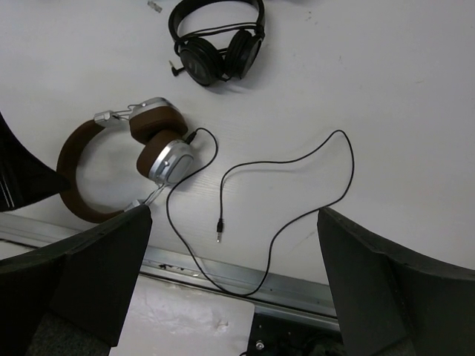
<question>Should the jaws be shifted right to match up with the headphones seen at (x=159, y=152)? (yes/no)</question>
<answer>no</answer>
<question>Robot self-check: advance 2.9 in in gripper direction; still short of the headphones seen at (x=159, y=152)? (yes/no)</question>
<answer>yes</answer>
